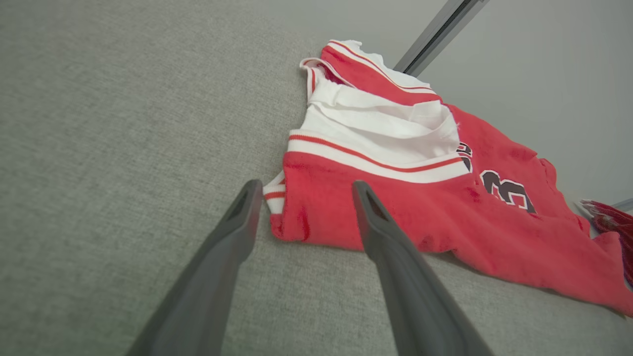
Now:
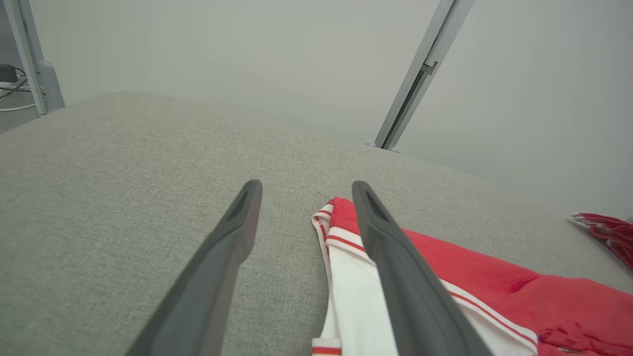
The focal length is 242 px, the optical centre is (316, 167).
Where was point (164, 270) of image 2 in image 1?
[74, 202]
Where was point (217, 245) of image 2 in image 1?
on the gripper
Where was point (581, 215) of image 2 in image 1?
[593, 204]
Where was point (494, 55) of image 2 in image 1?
out of view
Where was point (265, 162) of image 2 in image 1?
[259, 62]
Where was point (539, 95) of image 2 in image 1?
[587, 61]
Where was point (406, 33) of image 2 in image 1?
out of view
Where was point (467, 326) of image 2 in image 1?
on the gripper
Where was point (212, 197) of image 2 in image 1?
[172, 96]
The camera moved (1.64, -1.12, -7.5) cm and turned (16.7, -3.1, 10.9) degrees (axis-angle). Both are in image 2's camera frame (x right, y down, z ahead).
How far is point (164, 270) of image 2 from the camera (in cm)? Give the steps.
Match in image 1: (74, 202)
Lens distortion: too large to triangulate
Estimated depth ≈ 16.8 cm
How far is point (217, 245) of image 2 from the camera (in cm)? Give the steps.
Match in image 1: it moves with the camera, so can't triangulate
Estimated depth ≈ 7.2 cm
